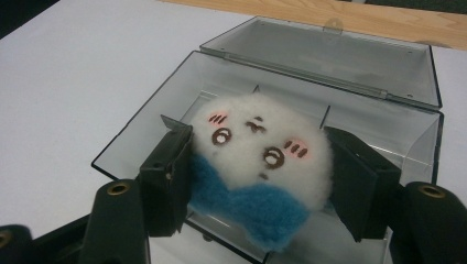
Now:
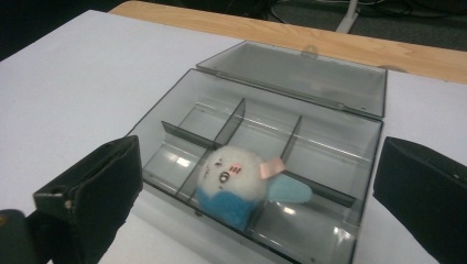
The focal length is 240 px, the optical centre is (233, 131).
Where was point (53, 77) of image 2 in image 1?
[41, 65]
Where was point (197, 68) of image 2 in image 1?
[201, 50]
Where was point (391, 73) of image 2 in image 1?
[436, 49]
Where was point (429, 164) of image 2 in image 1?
on the gripper
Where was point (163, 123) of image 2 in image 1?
[163, 118]
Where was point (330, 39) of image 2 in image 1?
[355, 11]
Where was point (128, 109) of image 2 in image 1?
[124, 100]
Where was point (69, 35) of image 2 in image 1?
[59, 17]
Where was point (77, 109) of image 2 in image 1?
[67, 101]
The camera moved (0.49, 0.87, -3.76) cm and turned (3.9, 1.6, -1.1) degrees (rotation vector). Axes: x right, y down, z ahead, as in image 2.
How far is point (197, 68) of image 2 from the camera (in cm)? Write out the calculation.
In image 1: (201, 50)
Lens distortion: small
Without the rotation = (201, 50) rotated by (-3.9, -1.6, 1.1) degrees = (196, 67)
Parallax in x = 196 − 197 = -1 px, too small to triangulate
Depth by eye ≈ 25.0 cm
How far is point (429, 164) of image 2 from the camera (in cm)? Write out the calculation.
In image 1: it moves with the camera, so can't triangulate
Depth by eye ≈ 6.8 cm
